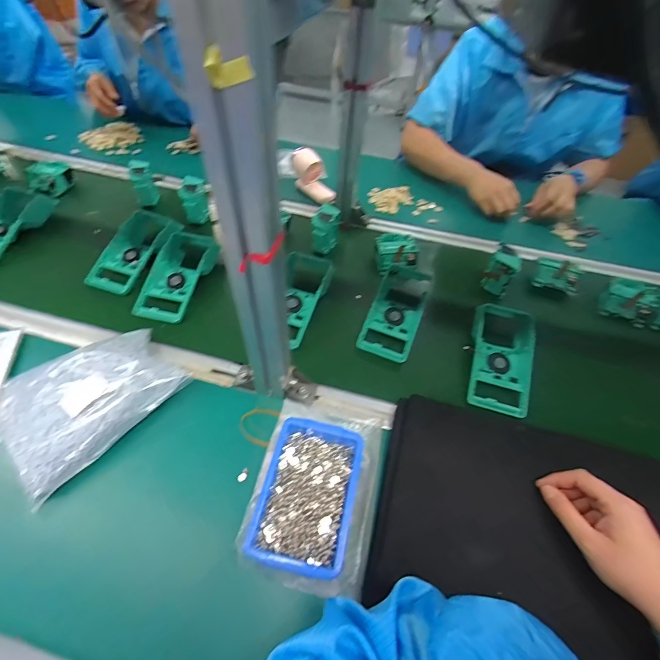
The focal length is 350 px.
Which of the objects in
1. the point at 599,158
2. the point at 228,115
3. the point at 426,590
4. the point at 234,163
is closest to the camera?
the point at 228,115

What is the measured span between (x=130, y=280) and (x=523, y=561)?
27.01 inches

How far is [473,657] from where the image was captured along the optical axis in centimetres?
21.3

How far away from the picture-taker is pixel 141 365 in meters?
0.46

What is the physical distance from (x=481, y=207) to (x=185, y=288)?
0.67 m

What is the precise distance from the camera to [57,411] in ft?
1.38

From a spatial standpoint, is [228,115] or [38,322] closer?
[228,115]

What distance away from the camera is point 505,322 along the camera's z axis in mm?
596

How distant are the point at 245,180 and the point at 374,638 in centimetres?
34.6

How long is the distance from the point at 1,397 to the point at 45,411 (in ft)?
0.31

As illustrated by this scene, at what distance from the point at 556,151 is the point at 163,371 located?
1131mm

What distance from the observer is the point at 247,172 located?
23.8 centimetres

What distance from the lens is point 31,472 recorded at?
1.299 feet

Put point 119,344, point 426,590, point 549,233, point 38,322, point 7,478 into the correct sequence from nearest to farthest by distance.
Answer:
point 426,590 < point 7,478 < point 119,344 < point 38,322 < point 549,233

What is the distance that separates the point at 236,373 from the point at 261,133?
36.0 cm

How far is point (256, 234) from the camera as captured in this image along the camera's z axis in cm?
27.7

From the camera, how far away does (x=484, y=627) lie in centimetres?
22.4

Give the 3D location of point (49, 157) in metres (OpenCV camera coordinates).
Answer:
(-0.688, -0.424, 0.855)

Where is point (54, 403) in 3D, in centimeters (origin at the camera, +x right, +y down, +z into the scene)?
(-33.7, 9.0, 42.6)

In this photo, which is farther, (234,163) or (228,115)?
(234,163)

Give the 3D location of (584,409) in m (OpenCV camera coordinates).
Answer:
(0.537, 0.167, 0.735)

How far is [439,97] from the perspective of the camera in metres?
0.86

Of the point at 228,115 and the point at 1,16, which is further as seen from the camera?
the point at 1,16
